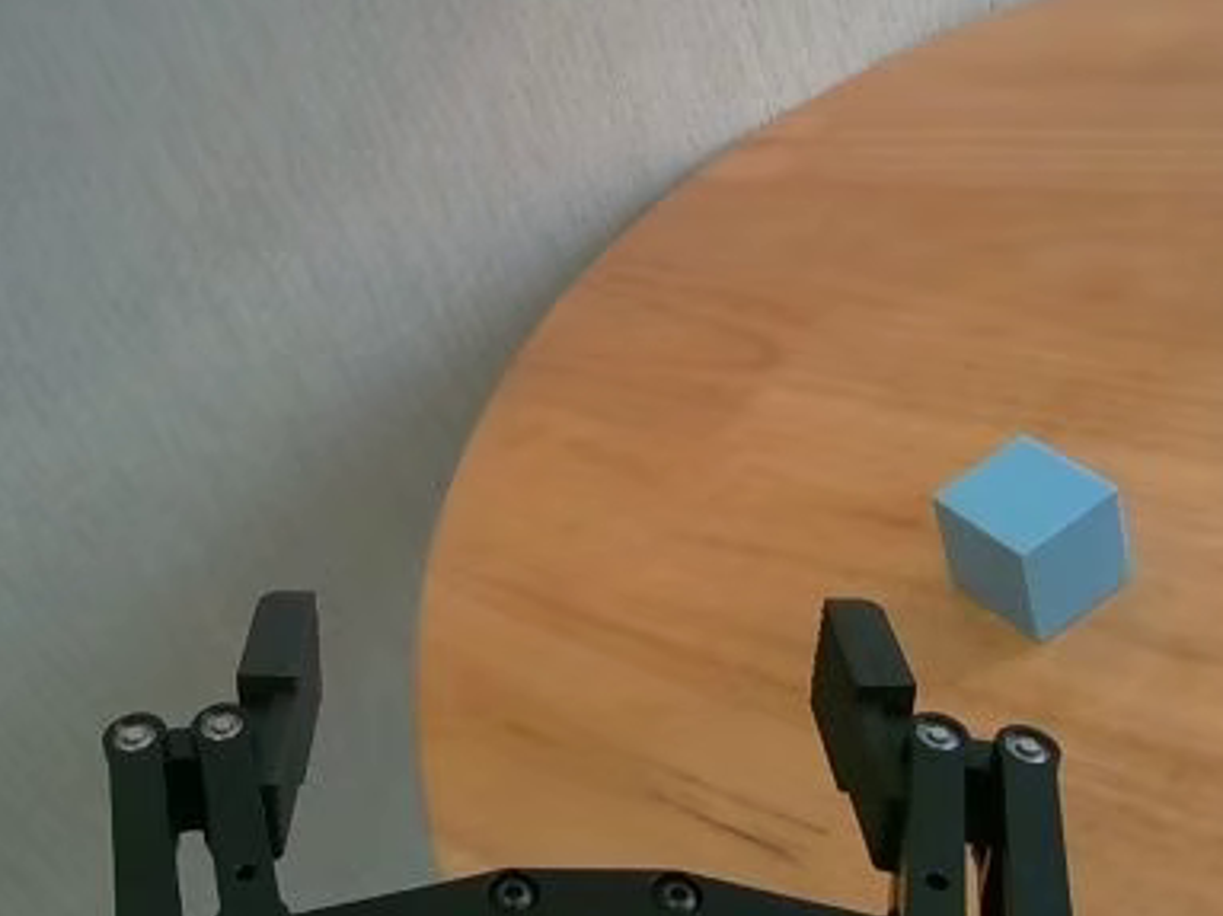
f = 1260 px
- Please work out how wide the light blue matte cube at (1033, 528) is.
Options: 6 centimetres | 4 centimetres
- 4 centimetres
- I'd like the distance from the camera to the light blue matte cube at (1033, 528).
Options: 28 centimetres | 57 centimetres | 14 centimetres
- 28 centimetres
